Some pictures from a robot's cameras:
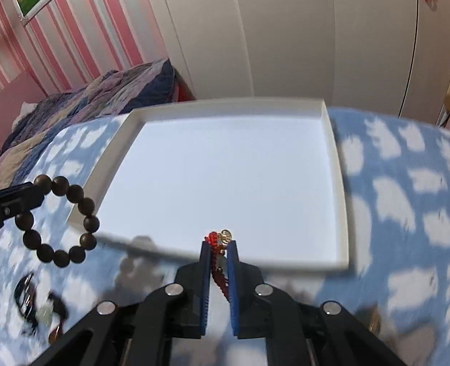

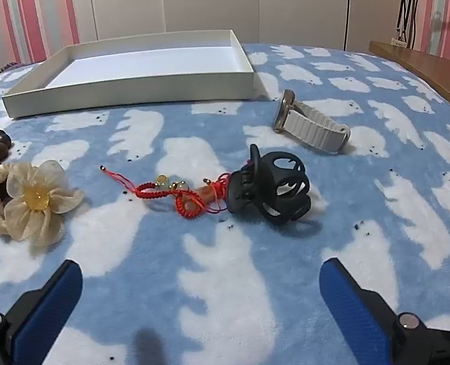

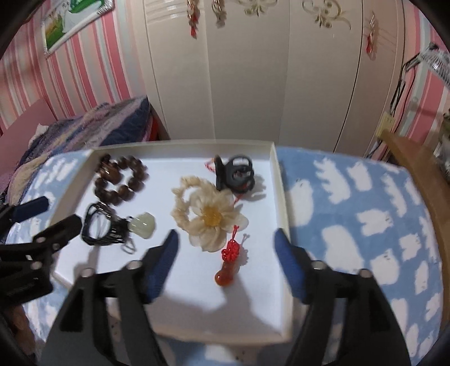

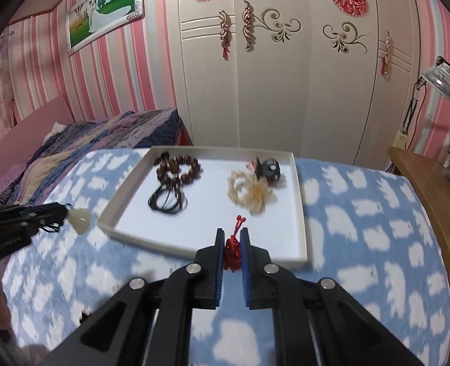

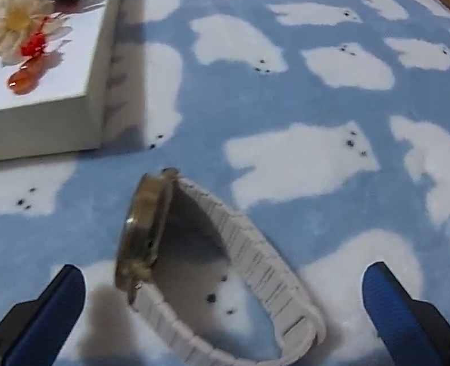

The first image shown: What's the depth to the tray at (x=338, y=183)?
0.217 meters
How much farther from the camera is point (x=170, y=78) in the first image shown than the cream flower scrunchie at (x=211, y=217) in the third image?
0.820 meters
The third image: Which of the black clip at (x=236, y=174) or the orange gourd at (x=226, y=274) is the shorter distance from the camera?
The orange gourd
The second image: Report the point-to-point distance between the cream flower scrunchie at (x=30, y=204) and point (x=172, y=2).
1.144 meters
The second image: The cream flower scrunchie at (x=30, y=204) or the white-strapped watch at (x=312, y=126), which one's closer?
The cream flower scrunchie
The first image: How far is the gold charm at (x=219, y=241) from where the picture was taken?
0.126 meters
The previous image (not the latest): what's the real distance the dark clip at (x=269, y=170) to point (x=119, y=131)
1.284 meters
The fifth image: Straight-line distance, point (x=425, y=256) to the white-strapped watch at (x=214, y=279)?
0.092 meters
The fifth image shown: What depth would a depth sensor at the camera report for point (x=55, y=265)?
0.127 meters
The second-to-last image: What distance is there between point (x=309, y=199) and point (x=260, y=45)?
0.868 meters
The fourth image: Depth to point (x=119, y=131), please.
1.189 meters
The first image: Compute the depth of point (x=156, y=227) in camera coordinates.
0.254 meters
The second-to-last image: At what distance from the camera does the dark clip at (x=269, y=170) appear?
0.332 meters
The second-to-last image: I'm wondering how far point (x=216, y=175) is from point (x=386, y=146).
1.261 meters
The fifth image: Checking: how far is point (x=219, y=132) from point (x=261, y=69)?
0.060 meters
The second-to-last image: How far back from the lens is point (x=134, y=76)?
1.546 meters
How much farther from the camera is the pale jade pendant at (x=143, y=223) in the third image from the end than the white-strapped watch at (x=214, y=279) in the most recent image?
0.060 meters
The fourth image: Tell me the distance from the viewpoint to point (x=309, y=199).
0.314 meters
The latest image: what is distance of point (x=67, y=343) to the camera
0.108 meters
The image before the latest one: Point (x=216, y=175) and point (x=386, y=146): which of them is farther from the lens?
Point (x=386, y=146)
